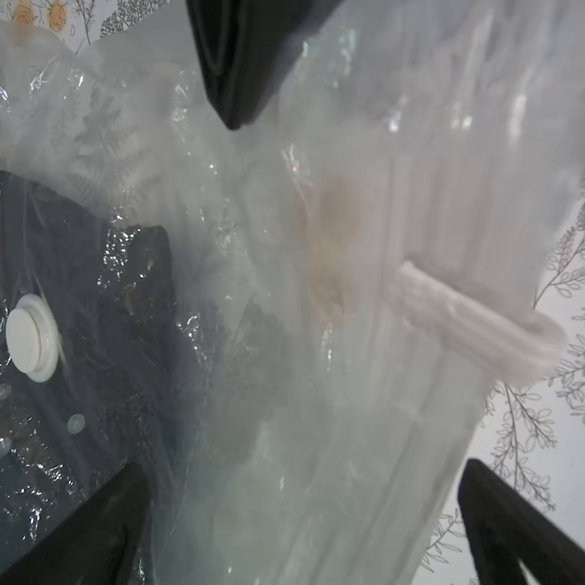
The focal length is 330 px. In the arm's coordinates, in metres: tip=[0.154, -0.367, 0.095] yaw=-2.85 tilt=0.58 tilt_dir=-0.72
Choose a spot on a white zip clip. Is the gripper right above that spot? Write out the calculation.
White zip clip: at (479, 323)
Spot straight below the gripper: (348, 396)
Error right in the picture: about 0.060 m
Error up in the picture: about 0.036 m
Picture right, in the arm's axes = (cos(yaw), sin(yaw)) = (cos(-2.85), sin(-2.85)) = (-0.958, -0.287)
Picture up, in the arm's axes = (-sin(yaw), cos(yaw)) = (0.287, -0.958)
Move = error right * picture right + error up * picture up = 0.060 * (-0.958, -0.287) + 0.036 * (0.287, -0.958) = (-0.047, -0.052) m
New position = tip + move = (0.154, -0.367) + (-0.047, -0.052) = (0.107, -0.419) m
Distance to move = sqrt((-0.047)^2 + (-0.052)^2) = 0.070 m
Lined up (within 0.02 m)? 0.070 >= 0.02, so no
